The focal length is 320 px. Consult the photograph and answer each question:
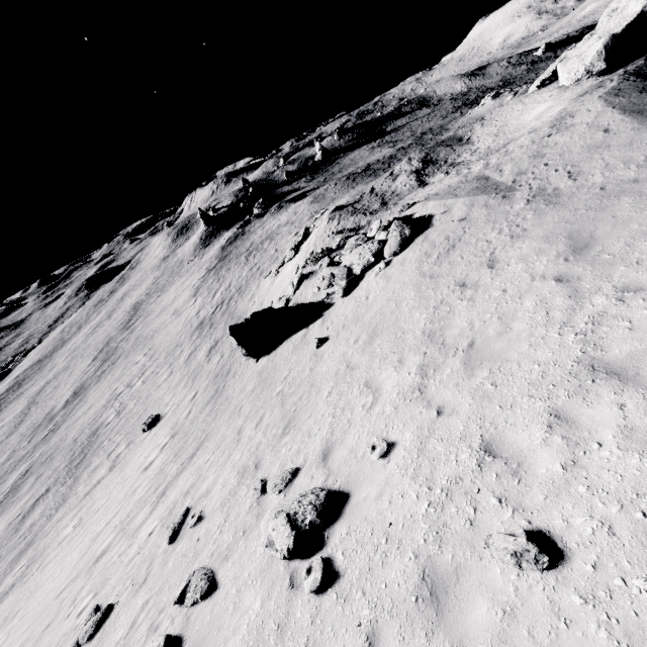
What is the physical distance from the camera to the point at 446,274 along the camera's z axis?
1078 centimetres

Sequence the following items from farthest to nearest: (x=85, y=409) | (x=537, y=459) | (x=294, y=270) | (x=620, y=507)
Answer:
(x=85, y=409)
(x=294, y=270)
(x=537, y=459)
(x=620, y=507)

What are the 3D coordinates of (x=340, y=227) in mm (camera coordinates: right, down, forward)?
(1113, -6372, 21578)

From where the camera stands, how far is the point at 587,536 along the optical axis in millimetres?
3639

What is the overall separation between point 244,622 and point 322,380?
6.48m

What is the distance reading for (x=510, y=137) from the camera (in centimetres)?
1764

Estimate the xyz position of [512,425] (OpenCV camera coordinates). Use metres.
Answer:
(3.15, 1.70, 5.41)

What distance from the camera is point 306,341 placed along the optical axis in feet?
48.2

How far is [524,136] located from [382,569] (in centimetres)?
1807

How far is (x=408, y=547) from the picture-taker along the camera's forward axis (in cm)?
491

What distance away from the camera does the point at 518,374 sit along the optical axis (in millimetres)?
6188

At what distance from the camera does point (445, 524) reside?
4816 mm

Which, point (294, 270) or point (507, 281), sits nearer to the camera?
point (507, 281)

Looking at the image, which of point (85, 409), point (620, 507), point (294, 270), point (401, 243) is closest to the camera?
point (620, 507)

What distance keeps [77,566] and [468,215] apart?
20.8 m

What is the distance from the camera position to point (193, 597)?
7035 millimetres

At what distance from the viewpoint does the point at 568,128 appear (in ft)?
38.5

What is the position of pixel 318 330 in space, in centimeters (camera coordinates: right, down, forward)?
(-20, 30, 1456)

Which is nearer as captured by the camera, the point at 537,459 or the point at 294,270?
the point at 537,459

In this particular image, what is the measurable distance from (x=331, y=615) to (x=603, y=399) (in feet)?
17.0

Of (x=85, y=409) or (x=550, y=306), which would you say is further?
(x=85, y=409)

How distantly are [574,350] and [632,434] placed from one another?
1.96 metres

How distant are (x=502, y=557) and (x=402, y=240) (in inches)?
464
